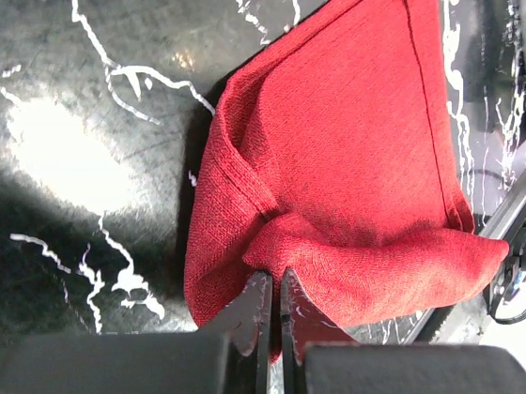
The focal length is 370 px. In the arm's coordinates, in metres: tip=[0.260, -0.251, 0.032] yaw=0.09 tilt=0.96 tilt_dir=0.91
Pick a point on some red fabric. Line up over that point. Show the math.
Red fabric: at (327, 175)
Where the gripper would land: (245, 263)
Gap right in the picture: about 0.052 m
Gap up in the picture: about 0.038 m
Picture right, in the arm's axes = (cos(yaw), sin(yaw)) = (cos(0.09), sin(0.09)) = (0.996, 0.090)
Picture up, in the arm's axes = (-sin(yaw), cos(yaw)) = (-0.090, 0.996)
Move = gap right * picture right + gap up * picture up = 0.052 * (0.996, 0.090) + 0.038 * (-0.090, 0.996) = (0.048, 0.043) m
Target = tip + move = (0.260, -0.251) + (0.048, 0.043) = (0.308, -0.208) m
Distance to move = sqrt(0.048^2 + 0.043^2) = 0.064 m
Already lined up (within 0.02 m)? 0.064 >= 0.02, so no
